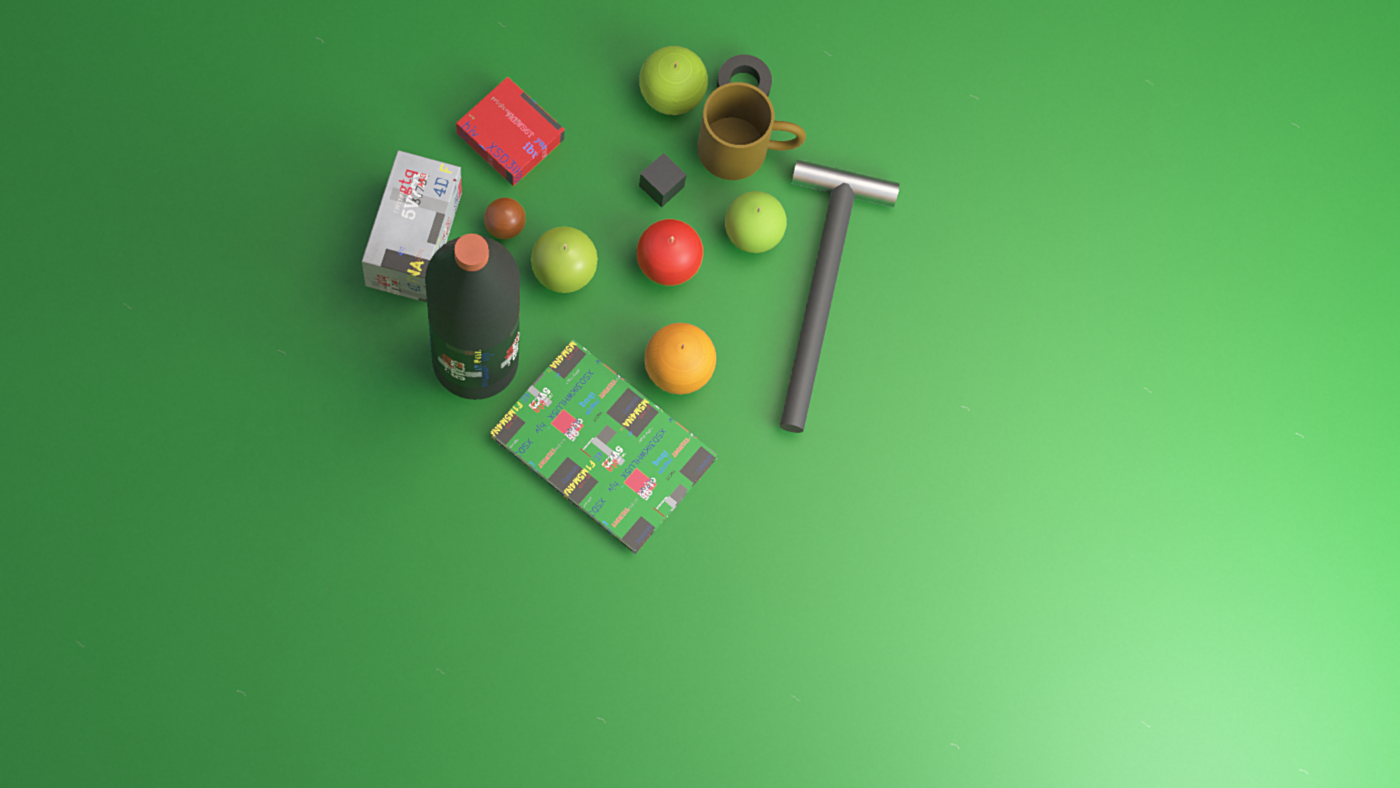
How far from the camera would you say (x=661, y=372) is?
248.2 cm

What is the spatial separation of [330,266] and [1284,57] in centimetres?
105.1

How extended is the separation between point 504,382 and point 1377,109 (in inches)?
39.10

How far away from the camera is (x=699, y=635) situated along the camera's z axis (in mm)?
2459

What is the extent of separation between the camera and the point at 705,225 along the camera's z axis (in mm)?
2591

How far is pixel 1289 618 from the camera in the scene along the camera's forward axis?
8.233 ft

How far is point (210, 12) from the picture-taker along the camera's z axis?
2622 mm

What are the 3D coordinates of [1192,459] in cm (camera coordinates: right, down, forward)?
(50.5, 6.7, 255.3)

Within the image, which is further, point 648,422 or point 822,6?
point 822,6

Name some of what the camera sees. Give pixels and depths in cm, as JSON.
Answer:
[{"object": "mug", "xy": [740, 131], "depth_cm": 262.1}, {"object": "bottle", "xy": [473, 316], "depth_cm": 228.7}]

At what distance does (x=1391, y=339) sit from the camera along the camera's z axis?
2.609 meters

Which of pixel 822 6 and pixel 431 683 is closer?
pixel 431 683

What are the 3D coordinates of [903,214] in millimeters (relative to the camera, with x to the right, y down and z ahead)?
(214, -188, 2611)

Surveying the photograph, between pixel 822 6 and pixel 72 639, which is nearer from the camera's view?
pixel 72 639

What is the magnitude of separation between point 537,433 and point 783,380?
25.9 centimetres

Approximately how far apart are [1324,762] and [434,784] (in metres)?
0.878

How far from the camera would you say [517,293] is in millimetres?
2306

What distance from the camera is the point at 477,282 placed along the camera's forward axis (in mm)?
2259
